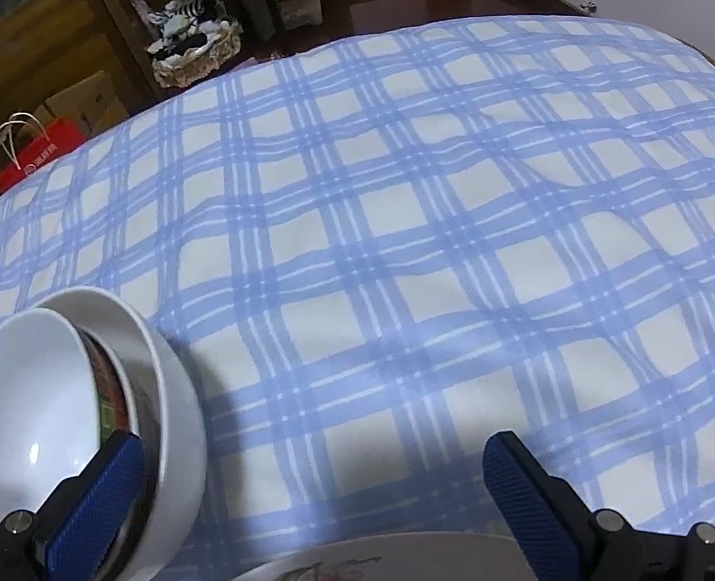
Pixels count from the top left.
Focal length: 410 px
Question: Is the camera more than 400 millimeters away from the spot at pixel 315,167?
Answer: Nope.

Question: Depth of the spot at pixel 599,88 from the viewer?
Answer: Roughly 24.3 centimeters from the viewpoint.

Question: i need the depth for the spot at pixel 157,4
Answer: Around 99.1 centimeters.

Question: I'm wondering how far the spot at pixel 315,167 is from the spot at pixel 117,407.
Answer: Estimated: 17.4 centimeters.

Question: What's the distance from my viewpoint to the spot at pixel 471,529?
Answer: Its depth is about 12.8 centimeters.

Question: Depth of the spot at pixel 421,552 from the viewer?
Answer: Roughly 10.3 centimeters from the viewpoint.

